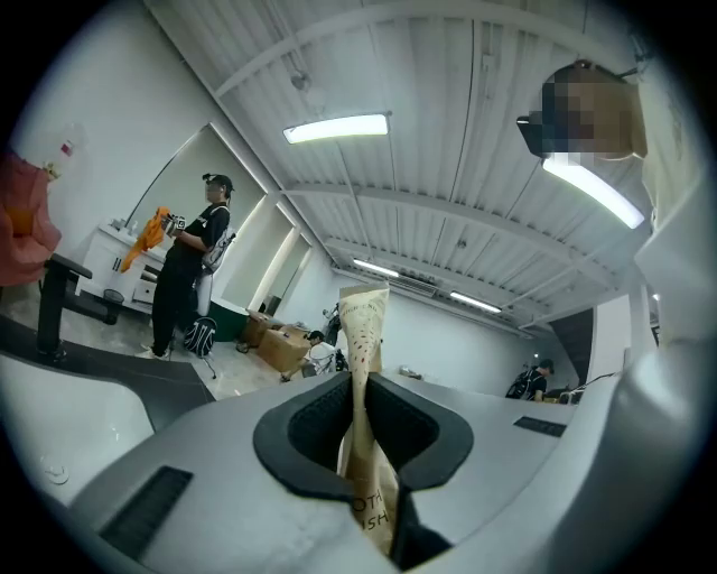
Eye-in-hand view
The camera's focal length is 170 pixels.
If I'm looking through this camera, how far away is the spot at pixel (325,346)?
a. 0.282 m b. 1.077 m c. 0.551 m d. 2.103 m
d. 2.103 m
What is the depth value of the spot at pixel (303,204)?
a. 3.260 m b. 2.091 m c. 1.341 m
a. 3.260 m
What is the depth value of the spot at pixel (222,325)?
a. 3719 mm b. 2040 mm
b. 2040 mm
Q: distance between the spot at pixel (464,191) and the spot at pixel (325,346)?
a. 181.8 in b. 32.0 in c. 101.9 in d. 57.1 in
c. 101.9 in
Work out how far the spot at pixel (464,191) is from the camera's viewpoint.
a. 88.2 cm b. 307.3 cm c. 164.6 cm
c. 164.6 cm
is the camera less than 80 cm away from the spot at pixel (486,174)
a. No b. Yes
a. No
